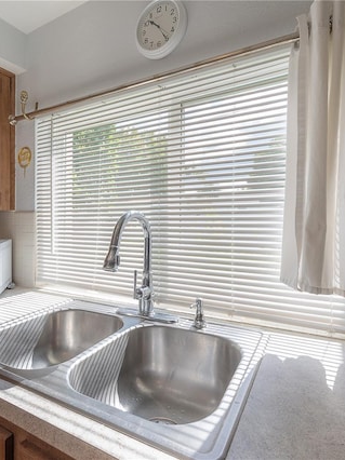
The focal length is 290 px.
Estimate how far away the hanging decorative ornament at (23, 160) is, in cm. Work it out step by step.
Opposite edges: (28, 146), (25, 175)
Physical size ~ 17.5 cm
Size in the image = sqrt((28 - 25)**2 + (175 - 146)**2) = 29 px
Distance from the camera = focal length * physical size / size in the image = 290 * 17.5 / 29 = 175.0 cm
